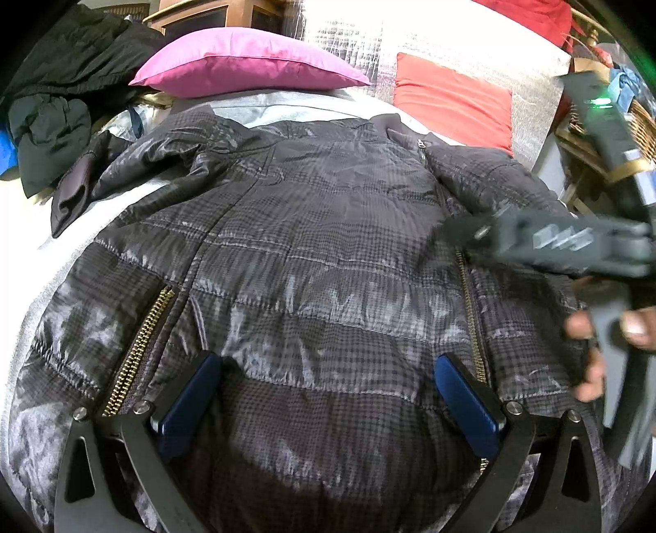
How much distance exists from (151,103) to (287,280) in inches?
20.52

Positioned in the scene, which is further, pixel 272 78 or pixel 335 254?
pixel 272 78

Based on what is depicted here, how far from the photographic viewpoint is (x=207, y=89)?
307mm

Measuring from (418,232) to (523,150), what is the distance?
0.899m

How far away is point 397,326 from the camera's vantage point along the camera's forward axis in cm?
11.5

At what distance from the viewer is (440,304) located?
0.124 metres

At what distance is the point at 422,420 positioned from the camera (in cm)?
8.9

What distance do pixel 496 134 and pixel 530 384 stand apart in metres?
0.731

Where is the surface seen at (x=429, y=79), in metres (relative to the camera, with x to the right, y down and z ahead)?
(0.311, -0.615, 0.545)

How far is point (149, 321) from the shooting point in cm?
9.9

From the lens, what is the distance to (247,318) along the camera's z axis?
0.363 feet

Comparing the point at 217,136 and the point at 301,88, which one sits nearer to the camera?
the point at 217,136

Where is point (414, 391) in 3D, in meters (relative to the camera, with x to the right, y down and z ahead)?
(0.037, 0.047, 0.096)

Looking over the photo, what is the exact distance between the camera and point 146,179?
0.635 feet

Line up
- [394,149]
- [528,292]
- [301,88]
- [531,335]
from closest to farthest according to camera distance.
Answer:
1. [531,335]
2. [528,292]
3. [394,149]
4. [301,88]

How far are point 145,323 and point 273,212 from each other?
107mm

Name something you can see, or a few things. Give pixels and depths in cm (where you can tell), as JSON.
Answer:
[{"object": "dark quilted jacket", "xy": [319, 254], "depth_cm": 13.9}, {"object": "wicker basket", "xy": [643, 127]}, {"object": "grey sheet", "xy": [287, 105], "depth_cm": 34.6}, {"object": "silver foil panel", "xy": [361, 44]}, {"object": "pink pillow", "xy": [247, 62]}, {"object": "red pillow", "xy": [455, 98], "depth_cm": 52.1}]

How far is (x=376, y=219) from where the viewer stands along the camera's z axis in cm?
16.9
